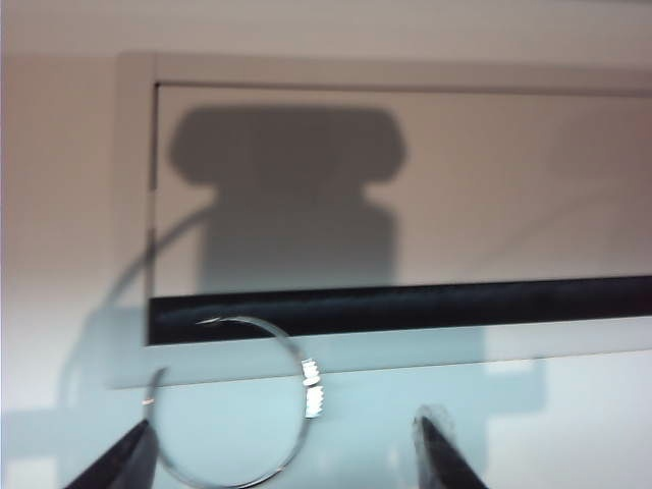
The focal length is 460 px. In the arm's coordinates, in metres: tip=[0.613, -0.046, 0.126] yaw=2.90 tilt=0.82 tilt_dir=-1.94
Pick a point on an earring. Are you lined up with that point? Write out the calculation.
Earring: at (236, 402)
Where the gripper would land if lowered vertically: (280, 398)
Error right in the image ≈ -0.015 m
Error up in the image ≈ -0.002 m
Image right, in the arm's axes = (cos(yaw), sin(yaw)) = (cos(2.90), sin(2.90)) = (-0.971, 0.239)
Image up, in the arm's axes = (-sin(yaw), cos(yaw)) = (-0.239, -0.971)
Move = error right × image right + error up × image up = -0.015 × (-0.971, 0.239) + (-0.002) × (-0.239, -0.971) = (0.015, -0.002) m
Target = tip + move = (0.613, -0.046) + (0.015, -0.002) = (0.628, -0.048) m
Length of the move = √(0.015² + (-0.002)²) = 0.015 m
Lined up (within 0.02 m)? 0.015 < 0.02, so yes
